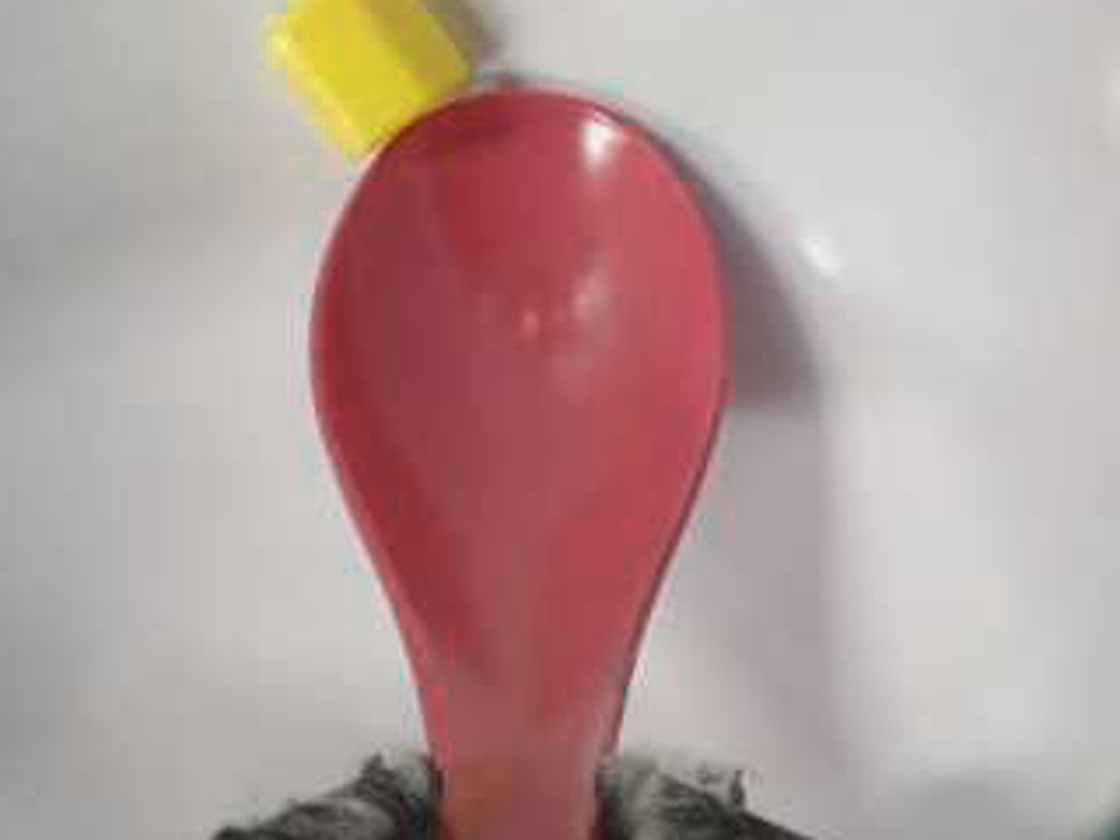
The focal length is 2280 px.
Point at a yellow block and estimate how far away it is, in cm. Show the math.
Position in the image: (362, 40)
Edge pixels: (305, 95), (427, 8)
Size in the image = sqrt((427 - 305)^2 + (95 - 8)^2) = 150 px
Real size ≈ 1.4 cm
Depth = focal length * real size / size in the image = 2280 * 1.4 / 150 = 21.3 cm
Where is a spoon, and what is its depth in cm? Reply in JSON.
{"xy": [516, 334], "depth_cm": 19.8}
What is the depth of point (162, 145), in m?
0.231
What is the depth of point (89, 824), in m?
0.224
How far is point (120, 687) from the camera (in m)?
0.233
